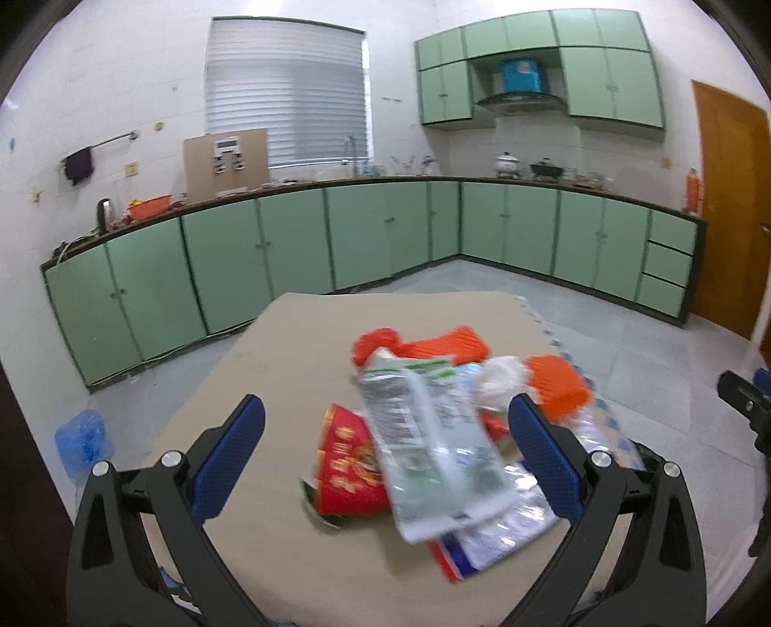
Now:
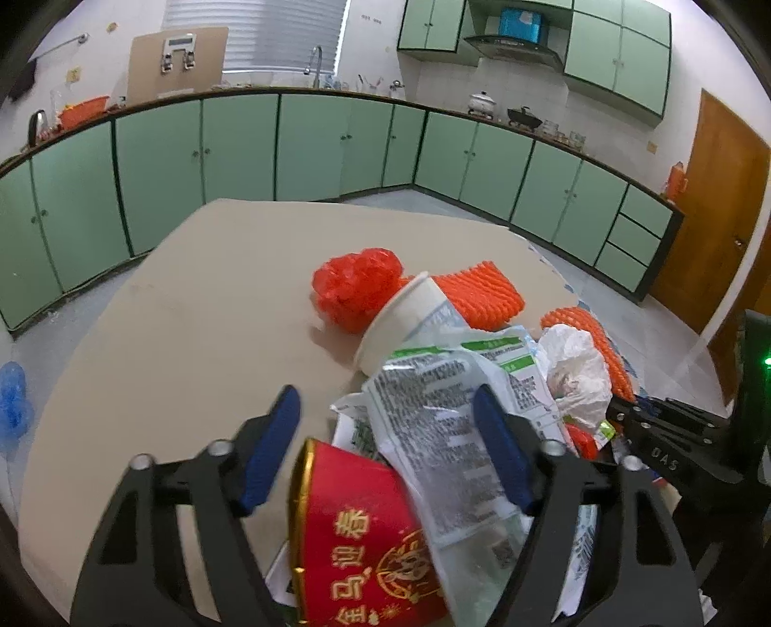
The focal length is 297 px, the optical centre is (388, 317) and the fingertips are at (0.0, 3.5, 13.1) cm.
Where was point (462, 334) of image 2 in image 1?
[406, 362]
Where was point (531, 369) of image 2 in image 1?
[453, 378]
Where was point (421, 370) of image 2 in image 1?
[383, 379]
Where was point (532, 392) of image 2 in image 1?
[448, 390]
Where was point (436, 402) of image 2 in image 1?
[388, 394]
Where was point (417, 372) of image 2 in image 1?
[381, 380]
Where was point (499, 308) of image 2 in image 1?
[466, 355]
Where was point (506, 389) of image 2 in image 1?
[422, 386]
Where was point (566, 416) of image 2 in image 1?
[479, 405]
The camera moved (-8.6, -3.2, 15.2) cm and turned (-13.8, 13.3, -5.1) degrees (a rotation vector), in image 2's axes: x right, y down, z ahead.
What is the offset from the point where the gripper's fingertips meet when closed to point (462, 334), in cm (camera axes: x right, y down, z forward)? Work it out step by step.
Same point in image 1: (406, 362)
Lens distortion: small
Corrected for the turn = (406, 362) rotated by (13.8, -13.3, 5.1) degrees = (336, 288)
Shift in x = 336 − 462 = -126 px
Pixels from centre = 336 − 388 = -52 px
Depth = (focal length × move right − pixels from centre × move ahead) / shift = (297 × (-8.6) − (-52) × 15.2) / (-126) = (-2554.2 − (-790.4)) / (-126) = -1763.8 / (-126) = 14.0 cm
Right of the camera = (x − centre x) × depth / focal length = (462 − 388) × 14.0 / 297 = 3.5 cm
Down from the camera = (y − centre y) × depth / focal length = (334 − 317) × 14.0 / 297 = 0.8 cm
Offset = (right, down, depth) − fingertips = (3.5, 0.8, 14.0) − (0.0, 3.5, 13.1) = (3.5, -2.7, 0.9) cm
Would closing now pinch that exact spot? no
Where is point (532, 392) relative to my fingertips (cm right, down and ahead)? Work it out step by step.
Same point in image 1: (448, 390)
Lens distortion: too large to triangulate
Estimated depth ≈ 13.2 cm
Right of the camera ≈ 7.1 cm
Down from the camera ≈ 3.8 cm
Offset = (right, down, depth) − fingertips = (7.1, 3.8, 13.2) − (0.0, 3.5, 13.1) = (7.1, 0.3, 0.1) cm
Would closing now pinch that exact spot? no
